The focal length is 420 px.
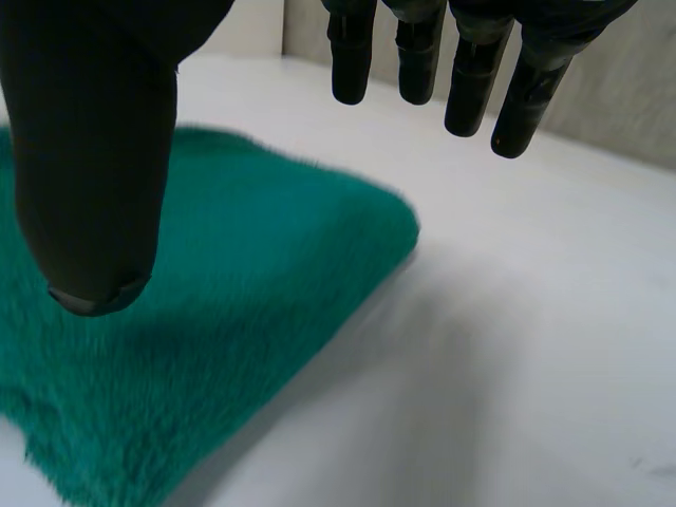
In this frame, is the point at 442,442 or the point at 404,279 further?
the point at 404,279

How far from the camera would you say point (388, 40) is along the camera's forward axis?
2.439 feet

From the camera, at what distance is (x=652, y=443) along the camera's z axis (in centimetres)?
19.8

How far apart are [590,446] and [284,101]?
62.4 centimetres

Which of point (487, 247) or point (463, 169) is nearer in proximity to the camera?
point (487, 247)

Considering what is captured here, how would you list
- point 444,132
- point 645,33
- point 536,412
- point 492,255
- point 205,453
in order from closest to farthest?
point 205,453 < point 536,412 < point 492,255 < point 645,33 < point 444,132

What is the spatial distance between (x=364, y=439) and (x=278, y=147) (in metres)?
0.37

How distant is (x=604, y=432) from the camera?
0.20 m

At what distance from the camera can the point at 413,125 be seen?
0.69m

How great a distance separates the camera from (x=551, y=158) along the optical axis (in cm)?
62.7

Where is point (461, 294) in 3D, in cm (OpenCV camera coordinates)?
(8.5, 3.0, 28.1)

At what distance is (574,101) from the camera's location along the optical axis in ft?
1.92

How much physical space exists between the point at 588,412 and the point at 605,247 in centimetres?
23.0

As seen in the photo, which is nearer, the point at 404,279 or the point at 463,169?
the point at 404,279

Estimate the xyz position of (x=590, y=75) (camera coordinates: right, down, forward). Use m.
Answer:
(0.351, -0.239, 0.563)

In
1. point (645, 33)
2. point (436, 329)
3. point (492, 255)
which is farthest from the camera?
point (645, 33)

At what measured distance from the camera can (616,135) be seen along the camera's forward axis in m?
0.56

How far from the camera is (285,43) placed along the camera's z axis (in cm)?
90.1

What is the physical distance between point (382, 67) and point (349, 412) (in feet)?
2.35

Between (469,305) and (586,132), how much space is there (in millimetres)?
464

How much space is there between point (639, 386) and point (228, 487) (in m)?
0.22

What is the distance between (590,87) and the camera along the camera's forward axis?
0.57 metres

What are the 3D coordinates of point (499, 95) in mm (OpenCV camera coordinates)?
(259, -243, 651)
